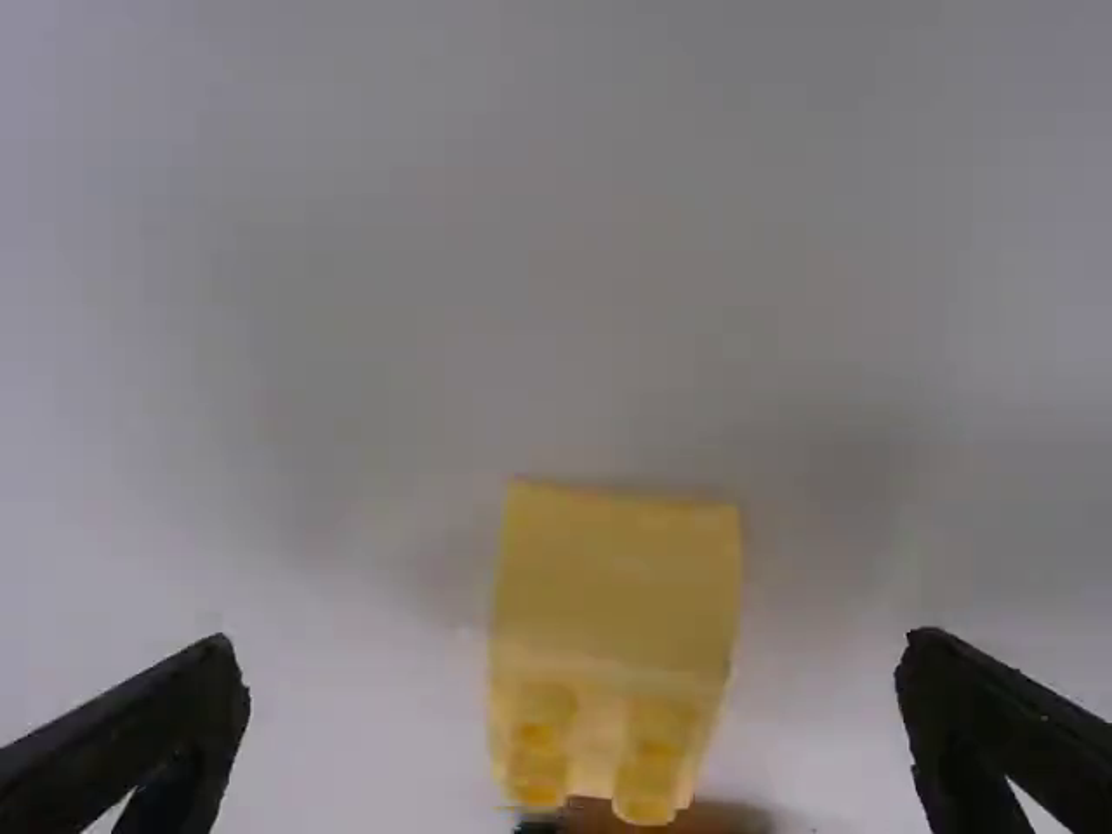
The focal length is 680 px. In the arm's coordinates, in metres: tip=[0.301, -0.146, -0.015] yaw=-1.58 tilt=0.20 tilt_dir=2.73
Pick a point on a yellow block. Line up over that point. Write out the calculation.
Yellow block: pixel (615, 598)
Going straight down, the gripper lands at: (574, 669)
Offset right in the picture ≈ 0.006 m
Offset up in the picture ≈ 0.017 m
Picture right, in the arm's axes = (cos(yaw), sin(yaw)) = (cos(-1.58), sin(-1.58)) = (-0.009, -1.000)
Picture up, in the arm's axes = (-sin(yaw), cos(yaw)) = (1.000, -0.009)
Move = offset right * picture right + offset up * picture up = 0.006 * (-0.009, -1.000) + 0.017 * (1.000, -0.009) = (0.017, -0.006) m
Goal = tip + move = (0.301, -0.146) + (0.017, -0.006) = (0.318, -0.152) m
Length of the move = sqrt(0.017^2 + (-0.006)^2) = 0.018 m
Lined up already (within 0.02 m)? 0.018 < 0.02, so yes
